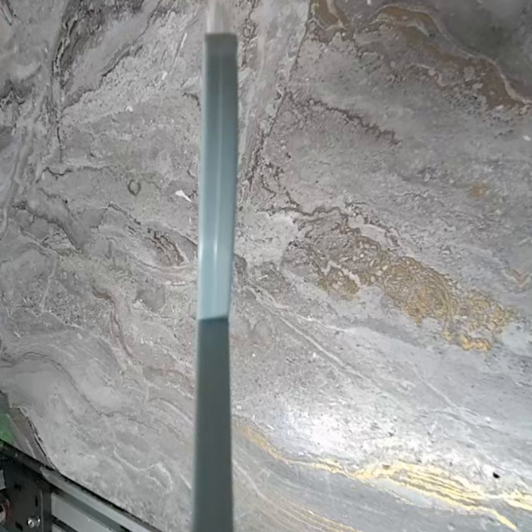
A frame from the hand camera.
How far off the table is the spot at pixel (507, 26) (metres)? Approximately 0.000m
